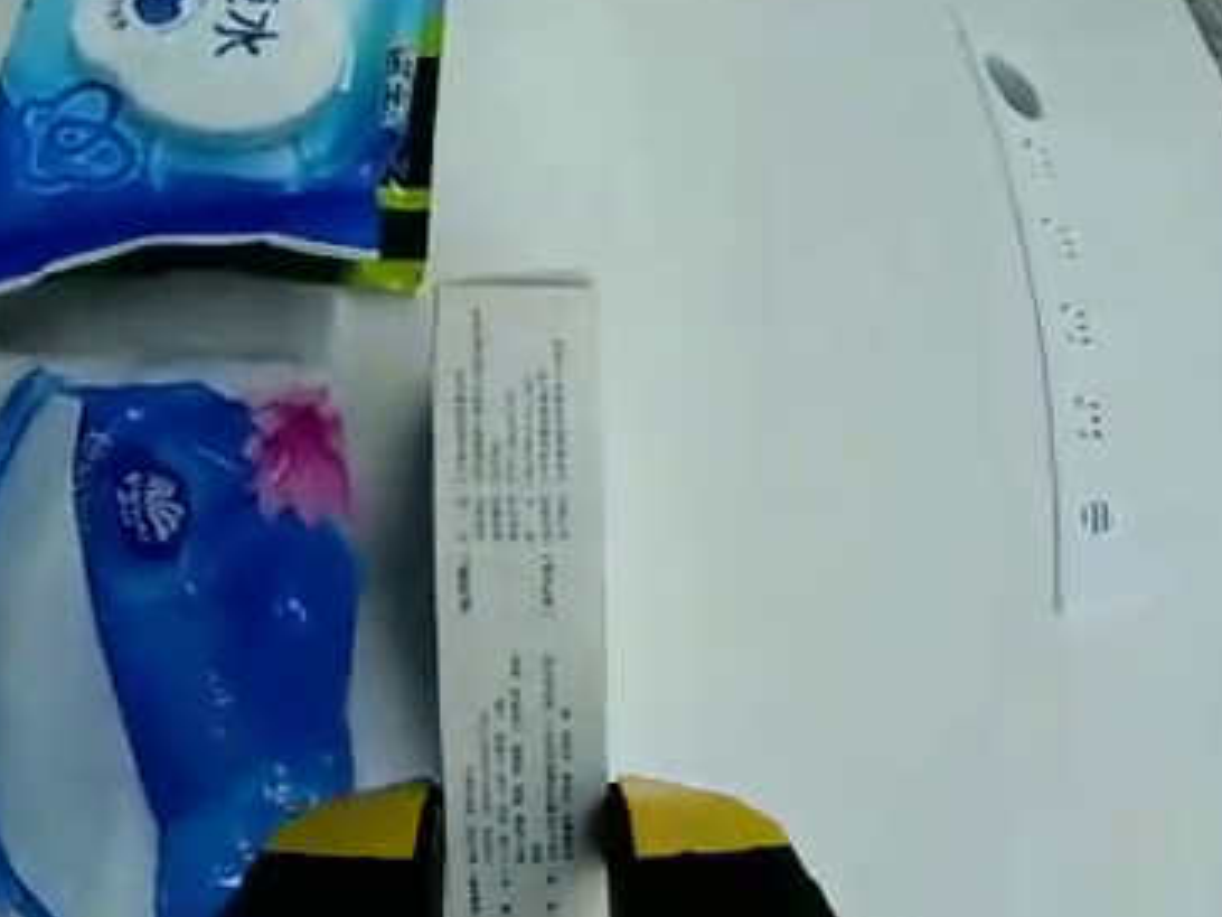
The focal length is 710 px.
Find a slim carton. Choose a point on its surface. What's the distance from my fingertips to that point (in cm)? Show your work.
Where the fingertips would meet: at (582, 765), depth ≈ 12.8 cm
Slim carton: at (522, 606), depth ≈ 11.2 cm
Forward = object depth - fingertip depth = 11.2 - 12.8 = -1.6 cm
Right of the fingertips ≈ -1.2 cm
Down from the fingertips ≈ -3.5 cm
Straight-line distance = sqrt(forward^2 + right^2 + down^2) = sqrt((-1.6)^2 + (-1.2)^2 + (-3.5)^2) = 4.0 cm
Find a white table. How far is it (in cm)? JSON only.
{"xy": [857, 354], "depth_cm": 20.5}
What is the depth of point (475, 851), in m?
0.102
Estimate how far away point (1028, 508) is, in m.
0.219
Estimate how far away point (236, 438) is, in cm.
12.1
